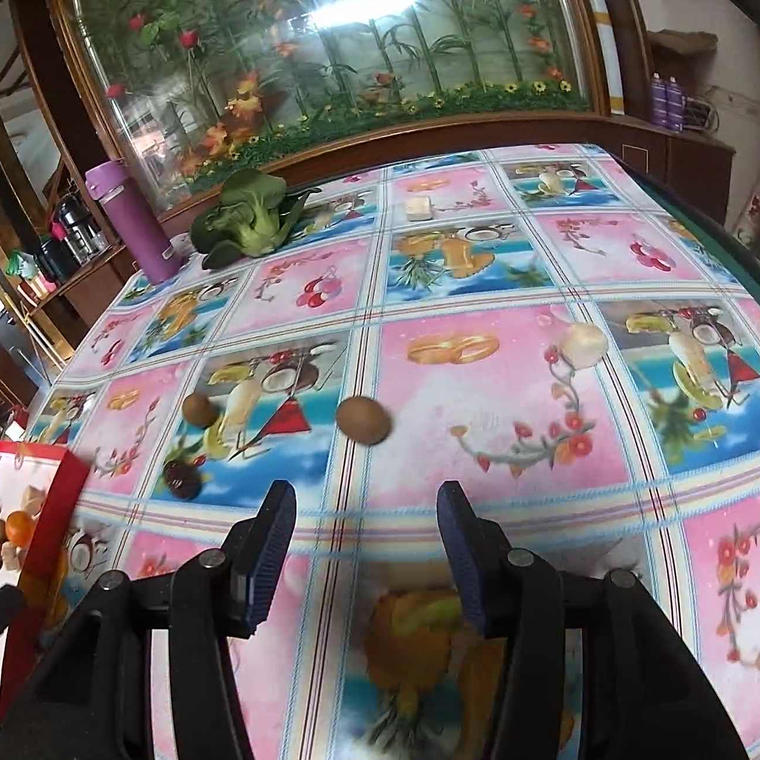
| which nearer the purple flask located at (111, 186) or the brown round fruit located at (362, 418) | The brown round fruit. |
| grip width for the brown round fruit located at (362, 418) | 2.8 cm. |
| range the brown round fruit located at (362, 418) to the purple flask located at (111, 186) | 50.0 cm. |
